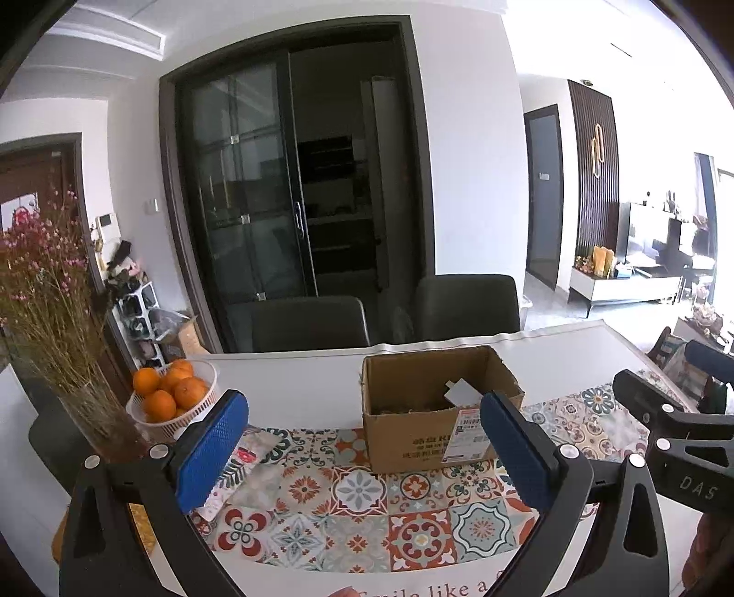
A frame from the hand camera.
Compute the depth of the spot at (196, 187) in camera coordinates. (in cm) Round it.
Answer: about 143 centimetres
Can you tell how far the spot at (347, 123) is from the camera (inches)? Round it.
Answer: about 80 inches
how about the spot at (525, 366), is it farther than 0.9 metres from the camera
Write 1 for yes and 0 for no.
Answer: 0
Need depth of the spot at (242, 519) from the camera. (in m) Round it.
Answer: about 0.34 metres
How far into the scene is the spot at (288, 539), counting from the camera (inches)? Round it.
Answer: about 12 inches
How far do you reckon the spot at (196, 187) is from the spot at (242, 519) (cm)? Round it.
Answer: about 179 centimetres
